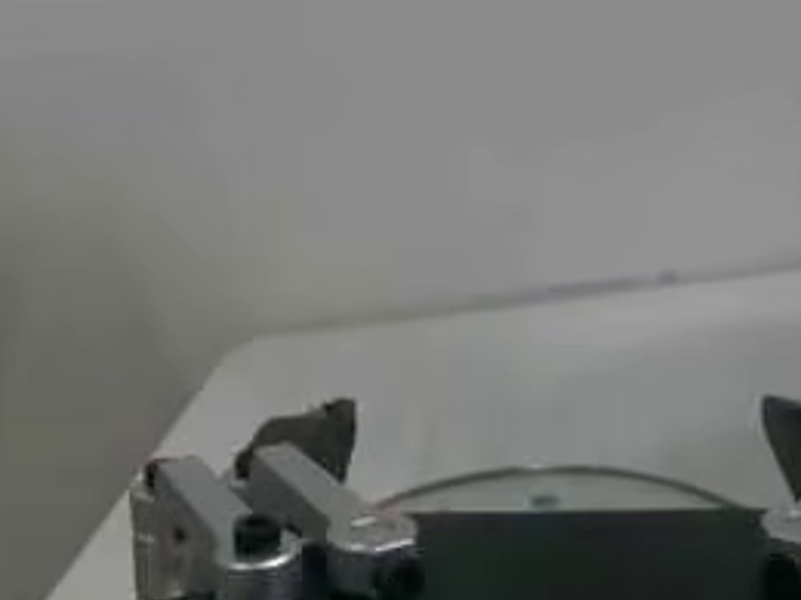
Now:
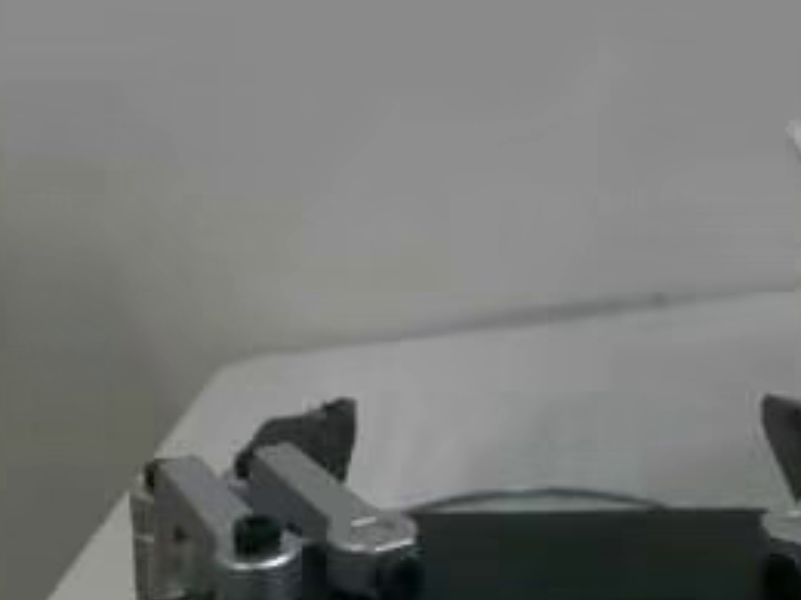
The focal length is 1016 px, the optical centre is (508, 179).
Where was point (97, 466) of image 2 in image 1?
[110, 442]
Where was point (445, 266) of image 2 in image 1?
[456, 245]
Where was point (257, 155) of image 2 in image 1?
[267, 134]
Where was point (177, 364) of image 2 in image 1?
[188, 343]
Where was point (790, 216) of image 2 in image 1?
out of view
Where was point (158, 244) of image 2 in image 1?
[169, 223]
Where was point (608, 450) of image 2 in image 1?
[621, 428]
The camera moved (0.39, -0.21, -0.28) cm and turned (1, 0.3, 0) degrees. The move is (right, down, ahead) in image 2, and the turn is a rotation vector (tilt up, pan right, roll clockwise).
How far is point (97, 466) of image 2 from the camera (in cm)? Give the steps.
Same point in image 1: (110, 442)
Lens distortion: small
Corrected for the turn = (110, 442) rotated by (-1, -0.3, 0) degrees = (102, 462)
Disparity in x = 102 − 97 = 5 px, too small to triangulate
Depth ≈ 82.4 cm
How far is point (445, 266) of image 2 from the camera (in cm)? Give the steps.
Same point in image 1: (456, 245)
Lens distortion: small
Corrected for the turn = (456, 245) rotated by (-1, -0.3, 0) degrees = (451, 263)
Disparity in x = 451 − 445 = 6 px, too small to triangulate
Depth ≈ 75.8 cm
